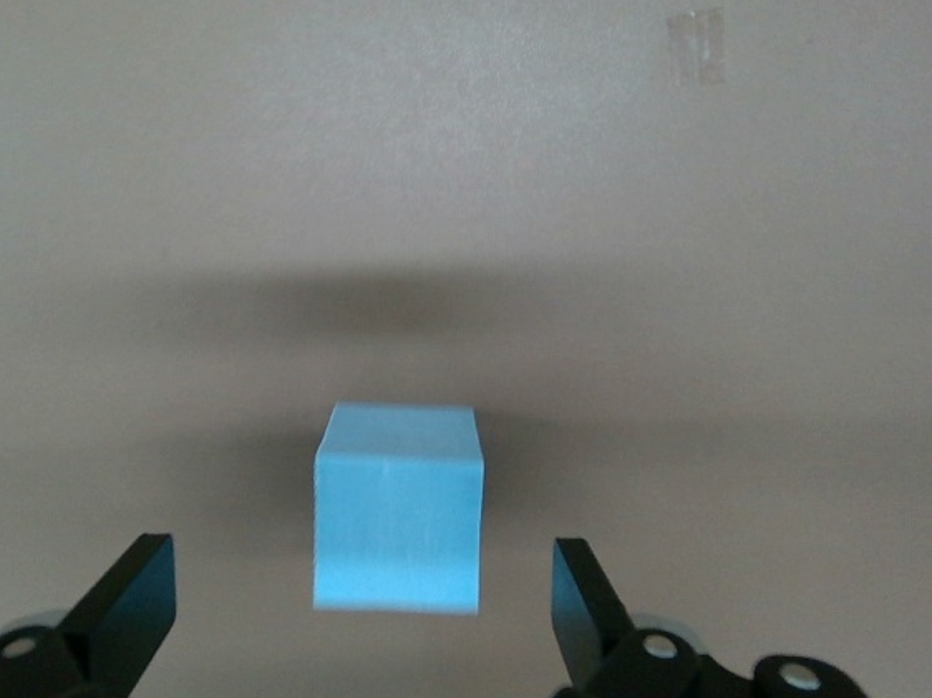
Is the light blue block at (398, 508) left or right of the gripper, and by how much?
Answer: Right 8 millimetres
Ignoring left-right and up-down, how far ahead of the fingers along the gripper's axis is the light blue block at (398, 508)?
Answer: 61 millimetres
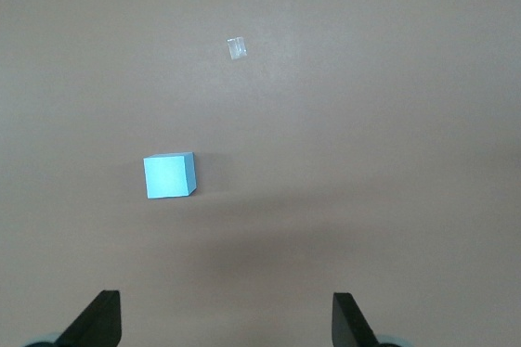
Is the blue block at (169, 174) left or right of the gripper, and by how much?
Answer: Left 107 millimetres
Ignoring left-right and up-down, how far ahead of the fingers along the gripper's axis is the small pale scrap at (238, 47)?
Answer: 400 millimetres
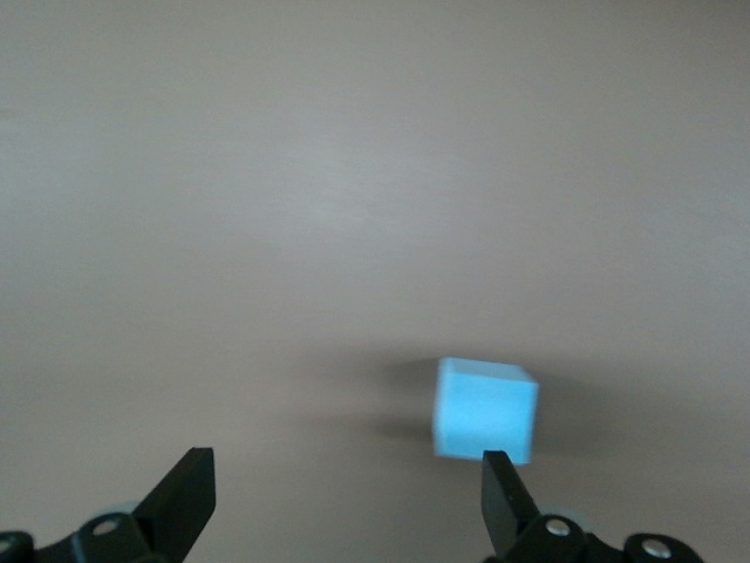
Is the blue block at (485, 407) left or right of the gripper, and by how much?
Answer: Right 84 millimetres
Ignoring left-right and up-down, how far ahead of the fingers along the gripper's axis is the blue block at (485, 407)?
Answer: 149 millimetres
